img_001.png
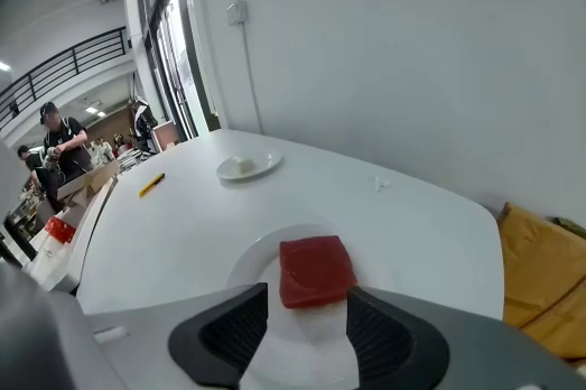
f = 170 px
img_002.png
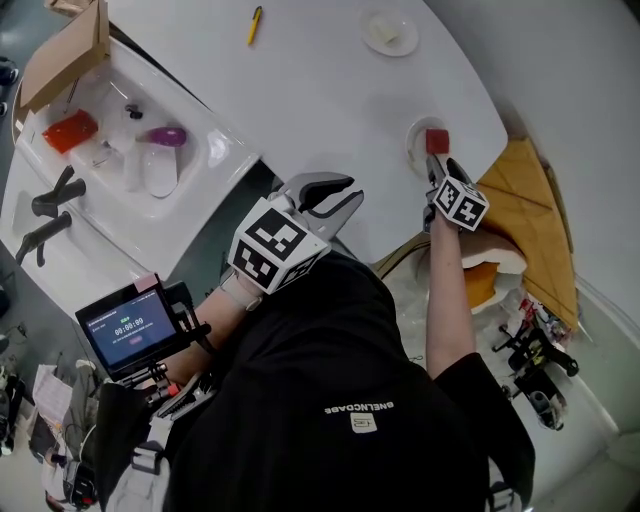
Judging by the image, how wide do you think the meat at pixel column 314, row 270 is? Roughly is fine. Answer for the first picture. 6 centimetres.
